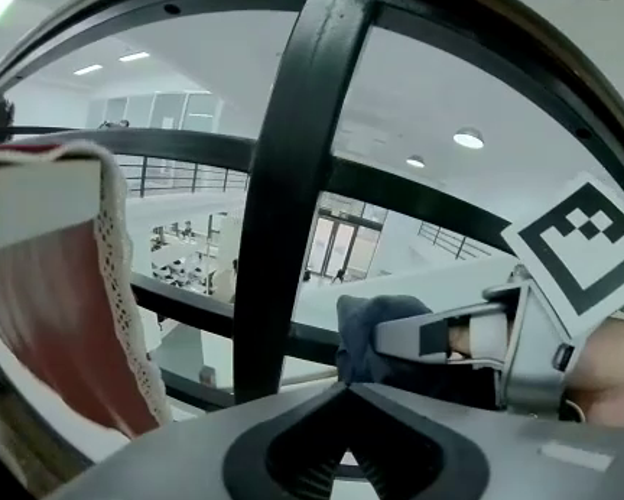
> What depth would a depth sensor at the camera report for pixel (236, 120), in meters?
5.11 m.
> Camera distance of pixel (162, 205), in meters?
3.20 m.
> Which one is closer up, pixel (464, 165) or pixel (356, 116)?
Pixel (464, 165).
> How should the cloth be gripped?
Pinch a fold gently
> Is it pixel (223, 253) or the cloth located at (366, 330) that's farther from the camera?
Pixel (223, 253).
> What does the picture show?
A gripper's view of a dark metal frame with a dark bunched cloth being held against it, lace-edged fabric on the left, and a bright multi-level interior beyond.
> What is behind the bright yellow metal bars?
The metal bars are black, not yellow, and a bright indoor space with railings and ceiling lights is behind them.
